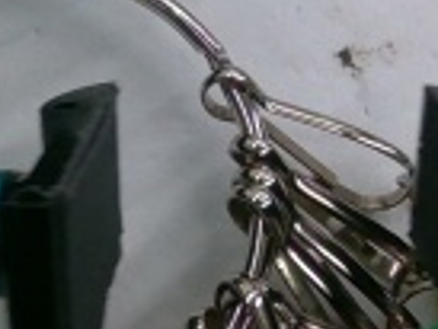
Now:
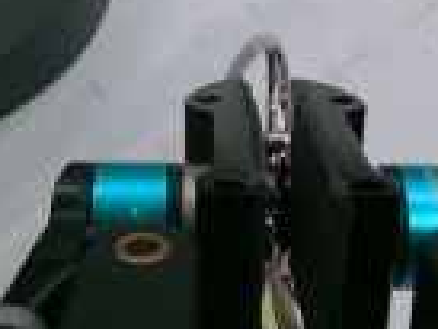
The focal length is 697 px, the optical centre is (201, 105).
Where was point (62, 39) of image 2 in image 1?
out of view
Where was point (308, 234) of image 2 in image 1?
on the gripper
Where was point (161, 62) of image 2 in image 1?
out of view
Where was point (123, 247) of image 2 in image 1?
on the gripper
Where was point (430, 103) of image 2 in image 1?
out of view
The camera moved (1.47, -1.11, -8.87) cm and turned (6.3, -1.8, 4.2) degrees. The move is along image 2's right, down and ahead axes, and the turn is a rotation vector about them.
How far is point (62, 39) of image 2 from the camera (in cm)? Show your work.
In image 1: out of view, so can't triangulate
Depth ~ 22.0 cm
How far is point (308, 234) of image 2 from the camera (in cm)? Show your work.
In image 1: it moves with the camera, so can't triangulate
Depth ~ 9.3 cm
